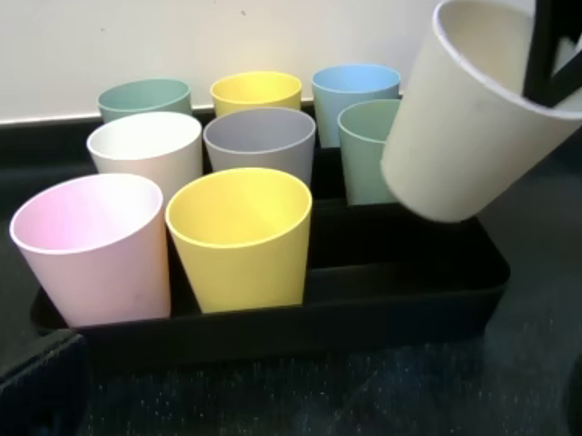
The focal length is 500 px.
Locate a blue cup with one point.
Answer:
(356, 84)

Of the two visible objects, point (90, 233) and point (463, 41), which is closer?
point (463, 41)

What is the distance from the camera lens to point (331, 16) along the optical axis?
1.451ft

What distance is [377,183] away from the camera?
13.17 inches

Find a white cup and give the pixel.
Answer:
(480, 120)

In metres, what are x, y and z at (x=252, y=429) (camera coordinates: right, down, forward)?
(-0.019, 0.104, 0.249)

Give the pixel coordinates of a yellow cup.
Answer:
(241, 235)

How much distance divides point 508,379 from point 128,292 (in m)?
0.203

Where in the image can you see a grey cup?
(258, 140)

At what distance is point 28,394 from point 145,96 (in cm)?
38.6

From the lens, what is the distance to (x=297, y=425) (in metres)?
0.249

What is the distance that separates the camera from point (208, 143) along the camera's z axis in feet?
1.085

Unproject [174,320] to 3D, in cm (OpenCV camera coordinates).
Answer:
(-5.8, 5.1, 25.4)

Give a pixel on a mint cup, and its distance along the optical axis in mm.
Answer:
(368, 141), 320 mm

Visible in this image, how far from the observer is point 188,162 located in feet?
1.095

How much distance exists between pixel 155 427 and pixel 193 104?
0.322 meters

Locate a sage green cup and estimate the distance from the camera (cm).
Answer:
(145, 98), 44.0 cm

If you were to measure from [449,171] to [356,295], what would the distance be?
13.4cm

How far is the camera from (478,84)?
0.179m

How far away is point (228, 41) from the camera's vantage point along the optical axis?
457mm

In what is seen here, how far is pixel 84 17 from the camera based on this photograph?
17.51 inches

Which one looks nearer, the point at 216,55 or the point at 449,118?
the point at 449,118
